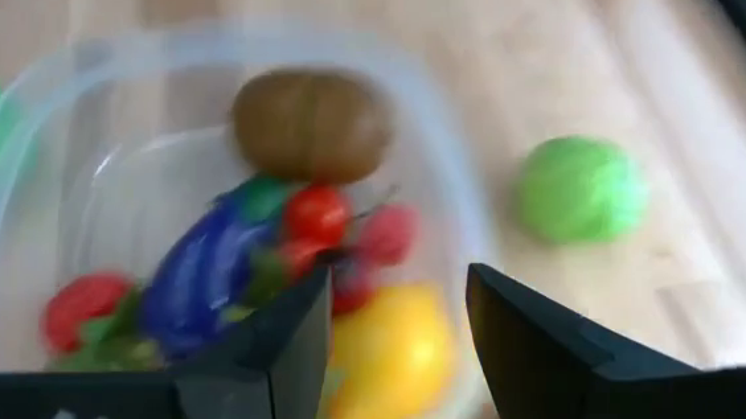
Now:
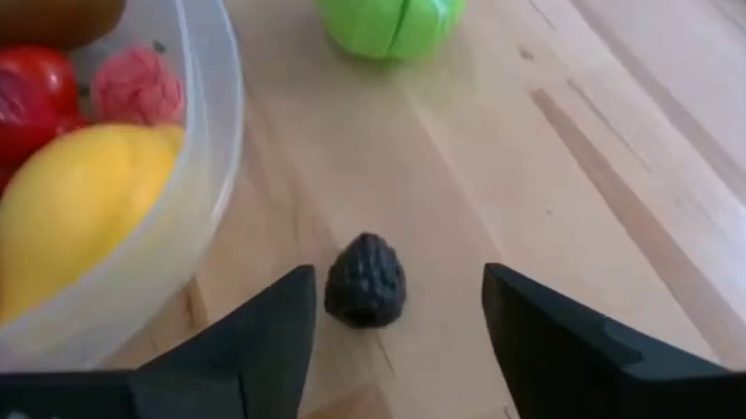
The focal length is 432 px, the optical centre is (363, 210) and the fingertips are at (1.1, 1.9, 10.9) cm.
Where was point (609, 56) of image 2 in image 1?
[720, 272]
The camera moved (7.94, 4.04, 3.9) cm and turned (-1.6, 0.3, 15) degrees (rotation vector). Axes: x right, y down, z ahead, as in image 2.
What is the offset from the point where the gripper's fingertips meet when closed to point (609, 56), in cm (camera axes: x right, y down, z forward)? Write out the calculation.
In image 1: (720, 272)
Lens distortion: small
Without the rotation = (720, 272) rotated by (1.6, -0.3, -15) degrees = (718, 166)
Disparity in y = 166 - 56 = 110 px
Pixels from centre = 166 - 210 = -44 px
Depth = (focal length * move down - pixels from centre * move ahead) / disparity = (432 * 4.04 - (-44) * 3.9) / 110 = (1745.28 - (-171.6)) / 110 = 1916.88 / 110 = 17.4 cm
Right of the camera = (x - centre x) * depth / focal length = (609 - 363) * 17.4 / 432 = 9.9 cm
Down from the camera = (y - centre y) * depth / focal length = (56 - 210) * 17.4 / 432 = -6.2 cm
From the fingertips = (right, down, depth) - fingertips = (9.9, -6.2, 17.4) - (1.1, 1.9, 10.9) = (8.8, -8.1, 6.5) cm
Between the fingers? no
